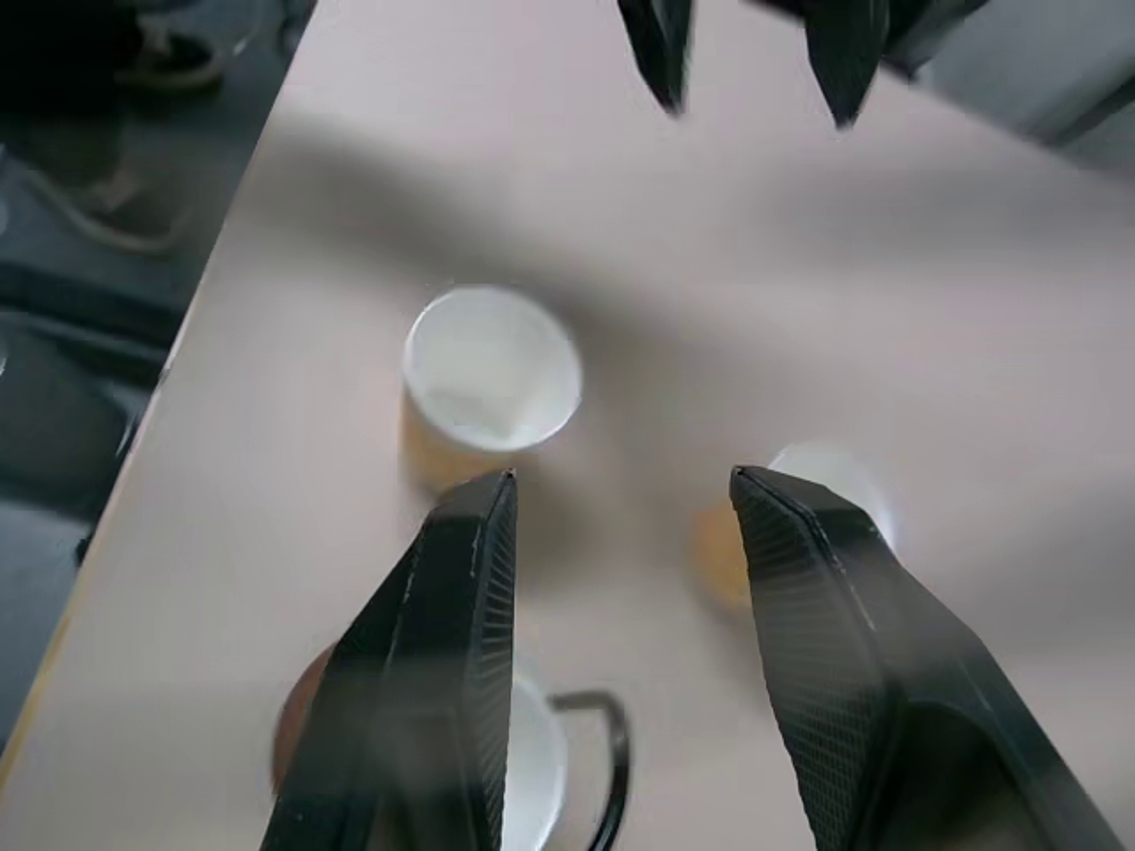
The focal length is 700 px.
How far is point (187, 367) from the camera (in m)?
0.32
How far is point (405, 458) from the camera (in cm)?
33.5
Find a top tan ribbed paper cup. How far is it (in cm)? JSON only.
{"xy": [490, 364], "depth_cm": 32.9}
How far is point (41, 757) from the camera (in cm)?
25.0
